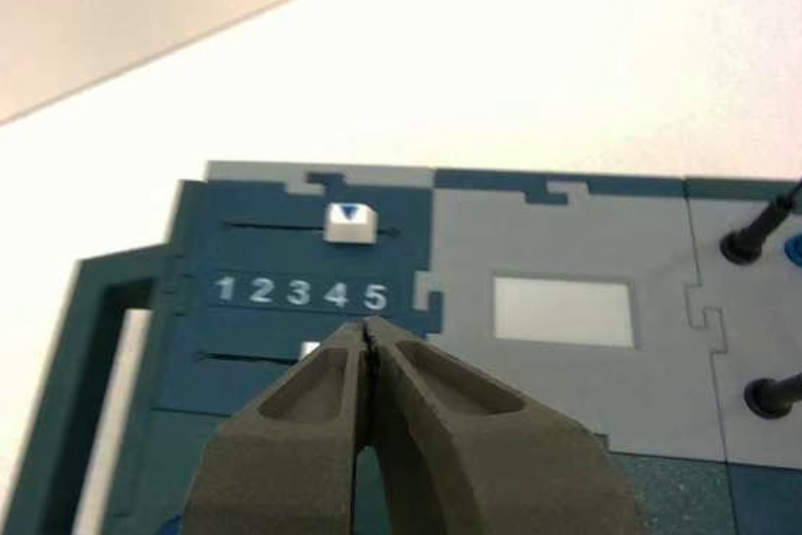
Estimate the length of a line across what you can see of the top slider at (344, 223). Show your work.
True span ≈ 2.0 cm
Edge pixels: (325, 223), (377, 223)
Span in pixels = 377 - 325 = 52 px
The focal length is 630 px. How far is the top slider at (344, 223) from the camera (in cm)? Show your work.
Distance = focal length × true span / span in pixels = 630 × 2.0 / 52 = 24.2 cm
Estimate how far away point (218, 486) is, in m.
0.072
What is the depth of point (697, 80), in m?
0.369
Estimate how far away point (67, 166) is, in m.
0.394
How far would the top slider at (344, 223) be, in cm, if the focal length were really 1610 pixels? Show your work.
Distance = focal length × true span / span in pixels = 1610 × 2.0 / 52 = 61.9 cm
